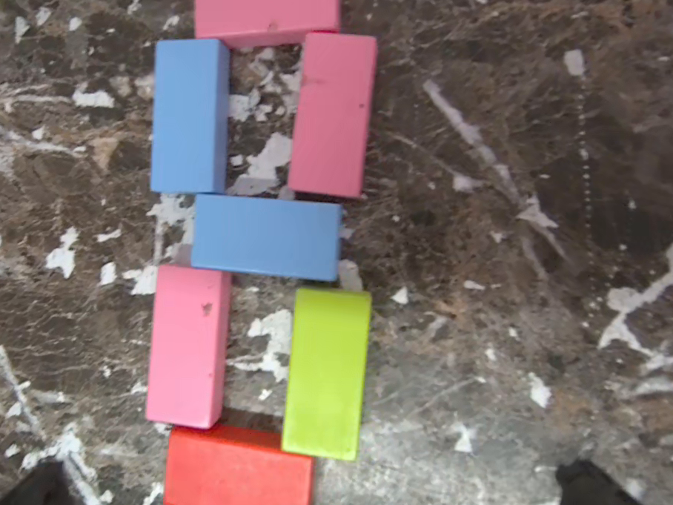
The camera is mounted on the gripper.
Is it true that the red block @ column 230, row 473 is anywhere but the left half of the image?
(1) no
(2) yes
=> (1) no
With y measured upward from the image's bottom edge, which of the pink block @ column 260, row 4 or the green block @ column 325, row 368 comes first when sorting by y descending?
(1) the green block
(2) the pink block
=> (2) the pink block
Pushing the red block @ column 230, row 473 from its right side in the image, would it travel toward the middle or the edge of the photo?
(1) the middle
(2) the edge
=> (2) the edge
